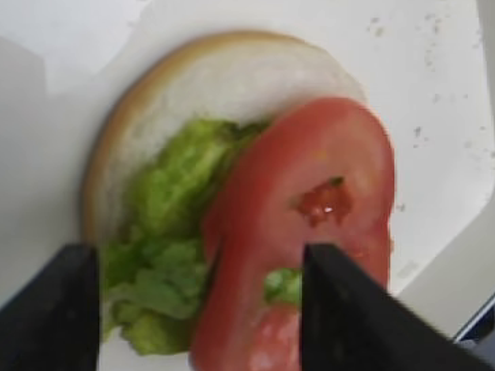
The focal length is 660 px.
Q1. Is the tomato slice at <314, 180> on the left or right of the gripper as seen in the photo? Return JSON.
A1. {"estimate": "right"}

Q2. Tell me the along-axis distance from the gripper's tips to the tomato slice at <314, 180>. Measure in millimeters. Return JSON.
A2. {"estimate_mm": 46}

